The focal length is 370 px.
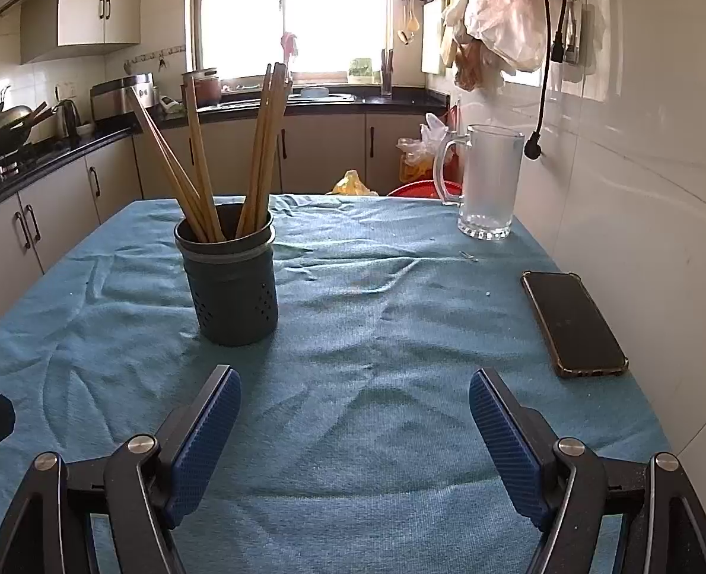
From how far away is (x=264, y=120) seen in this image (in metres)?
0.28

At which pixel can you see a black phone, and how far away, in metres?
(573, 323), 0.314 metres

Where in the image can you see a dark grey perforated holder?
[232, 284]

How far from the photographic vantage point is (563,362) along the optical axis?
27.4cm

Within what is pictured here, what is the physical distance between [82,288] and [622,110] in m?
0.77

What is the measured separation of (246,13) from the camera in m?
1.59

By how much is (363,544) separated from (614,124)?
58.1 centimetres

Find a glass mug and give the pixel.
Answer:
(485, 184)

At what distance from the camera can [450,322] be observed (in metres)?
0.34

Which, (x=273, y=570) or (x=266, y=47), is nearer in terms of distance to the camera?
(x=273, y=570)

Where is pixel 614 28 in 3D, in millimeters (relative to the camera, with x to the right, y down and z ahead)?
(387, -375, 327)

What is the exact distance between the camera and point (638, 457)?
7.44 inches

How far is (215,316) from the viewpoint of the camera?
285mm

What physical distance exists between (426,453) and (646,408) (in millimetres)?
204

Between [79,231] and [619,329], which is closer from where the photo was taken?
[619,329]

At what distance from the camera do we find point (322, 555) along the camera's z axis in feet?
0.53

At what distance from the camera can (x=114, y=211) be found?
1.34 m

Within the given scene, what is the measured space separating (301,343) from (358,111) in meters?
1.29

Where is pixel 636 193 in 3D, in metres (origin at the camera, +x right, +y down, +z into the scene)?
(0.384, -0.122, 0.370)

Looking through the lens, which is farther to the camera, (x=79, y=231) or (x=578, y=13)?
(x=79, y=231)

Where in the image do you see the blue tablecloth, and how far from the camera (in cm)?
(361, 397), 26.2 cm
